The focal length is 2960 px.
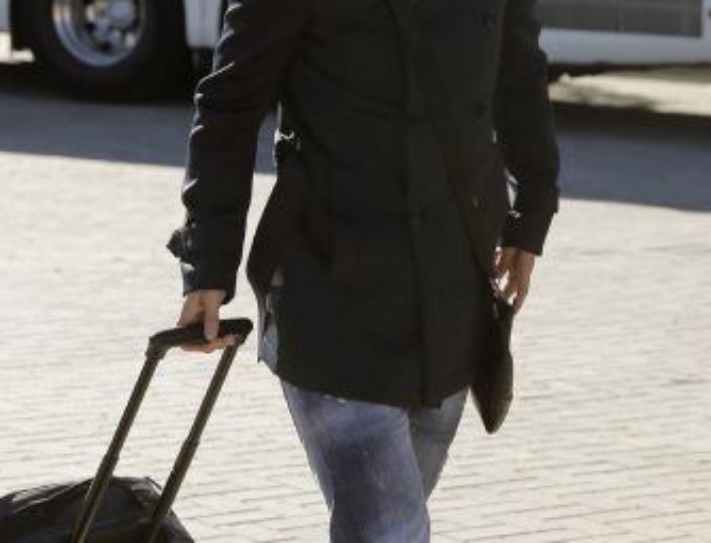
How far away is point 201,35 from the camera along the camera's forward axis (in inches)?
651

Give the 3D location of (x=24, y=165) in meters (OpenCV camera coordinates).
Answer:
(-1.56, -0.50, 13.95)

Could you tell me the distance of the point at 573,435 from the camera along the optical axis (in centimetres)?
814

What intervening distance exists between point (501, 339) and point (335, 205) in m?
0.36

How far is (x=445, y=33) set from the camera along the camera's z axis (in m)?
4.56

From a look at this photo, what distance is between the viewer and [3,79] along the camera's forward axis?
721 inches

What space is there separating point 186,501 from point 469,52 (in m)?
2.81

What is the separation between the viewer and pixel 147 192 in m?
13.1

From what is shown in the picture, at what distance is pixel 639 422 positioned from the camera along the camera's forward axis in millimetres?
8349

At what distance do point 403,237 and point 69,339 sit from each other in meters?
4.95

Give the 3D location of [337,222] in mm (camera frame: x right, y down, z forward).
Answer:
(-28, -75, 4546)

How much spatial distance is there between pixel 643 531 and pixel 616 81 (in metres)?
12.3

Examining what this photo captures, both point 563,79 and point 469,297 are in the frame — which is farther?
point 563,79

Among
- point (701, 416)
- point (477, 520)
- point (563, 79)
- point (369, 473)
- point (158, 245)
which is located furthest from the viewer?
point (563, 79)

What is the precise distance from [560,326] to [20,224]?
2.91m

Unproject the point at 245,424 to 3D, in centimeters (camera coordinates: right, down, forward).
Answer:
(-30, 43, 821)

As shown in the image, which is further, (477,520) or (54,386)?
(54,386)

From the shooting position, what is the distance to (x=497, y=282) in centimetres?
475

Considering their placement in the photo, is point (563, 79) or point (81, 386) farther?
point (563, 79)

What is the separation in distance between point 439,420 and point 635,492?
280 cm

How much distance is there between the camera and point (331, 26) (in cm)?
452

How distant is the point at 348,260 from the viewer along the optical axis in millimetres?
4528

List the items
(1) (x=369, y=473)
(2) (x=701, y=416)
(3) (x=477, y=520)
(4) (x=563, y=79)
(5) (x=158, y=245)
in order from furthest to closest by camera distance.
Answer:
(4) (x=563, y=79) → (5) (x=158, y=245) → (2) (x=701, y=416) → (3) (x=477, y=520) → (1) (x=369, y=473)
